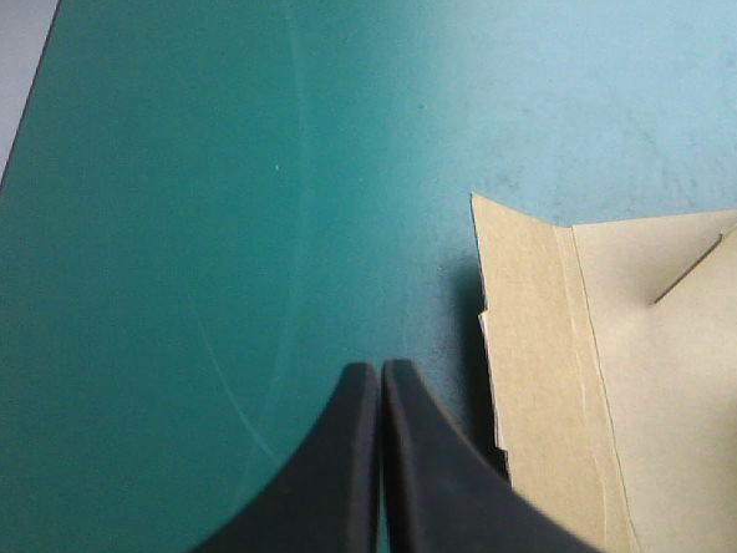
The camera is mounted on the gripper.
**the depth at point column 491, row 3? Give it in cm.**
36.2

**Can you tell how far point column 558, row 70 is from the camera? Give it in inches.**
13.5

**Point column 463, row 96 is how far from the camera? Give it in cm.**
34.1

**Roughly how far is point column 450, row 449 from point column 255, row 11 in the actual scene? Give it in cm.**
35.3

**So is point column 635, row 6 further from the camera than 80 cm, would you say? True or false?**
false

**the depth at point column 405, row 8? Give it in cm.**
36.1

